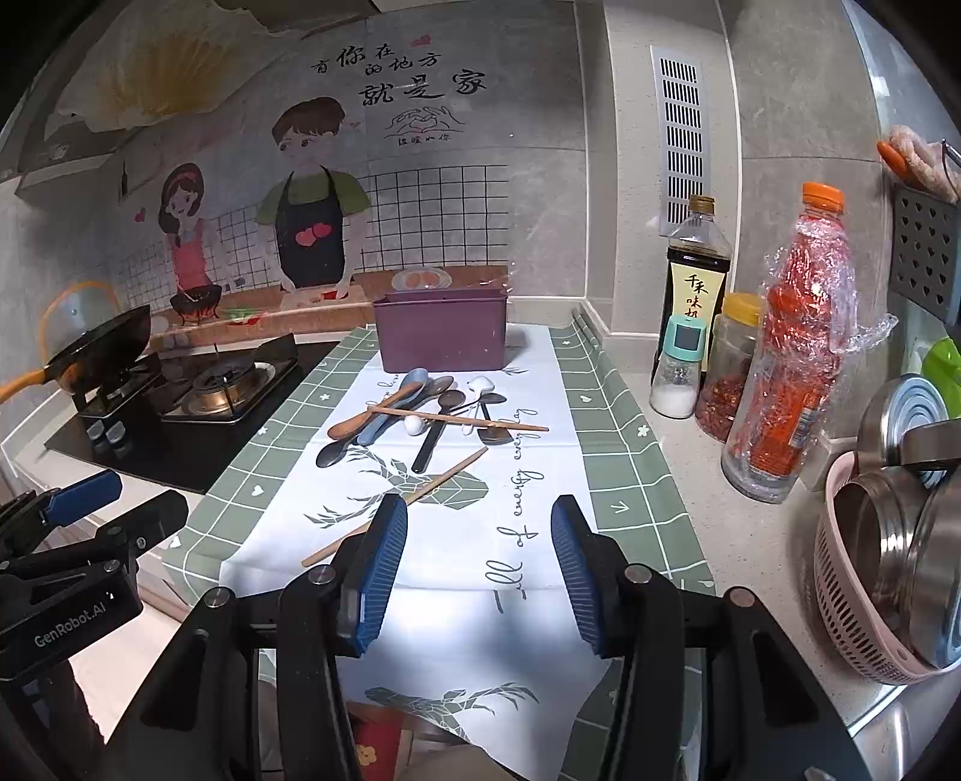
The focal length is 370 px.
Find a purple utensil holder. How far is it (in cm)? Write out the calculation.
Position in the image: (432, 329)
Endpoints: (377, 333), (504, 328)
Size in pixels = sqrt((504 - 377)**2 + (333 - 328)**2) = 127 px
Actual size ~ 17.8 cm
Depth = focal length * actual size / size in pixels = 370 * 17.8 / 127 = 51.9 cm
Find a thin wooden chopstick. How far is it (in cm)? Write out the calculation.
Position in the image: (388, 410)
Endpoints: (367, 409), (548, 431)
Size in pixels = sqrt((548 - 367)**2 + (431 - 409)**2) = 182 px
Actual size ~ 20.8 cm
Depth = focal length * actual size / size in pixels = 370 * 20.8 / 182 = 42.3 cm
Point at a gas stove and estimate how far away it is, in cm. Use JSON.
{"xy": [172, 421], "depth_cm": 43.2}
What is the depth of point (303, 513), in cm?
30.0
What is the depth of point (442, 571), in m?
0.250
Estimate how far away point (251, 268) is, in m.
0.673
